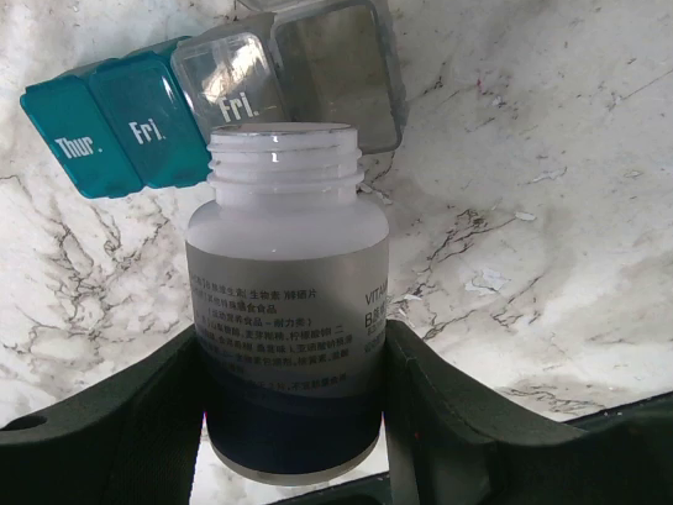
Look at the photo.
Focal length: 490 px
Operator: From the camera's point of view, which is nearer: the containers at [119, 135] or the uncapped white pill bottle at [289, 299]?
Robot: the uncapped white pill bottle
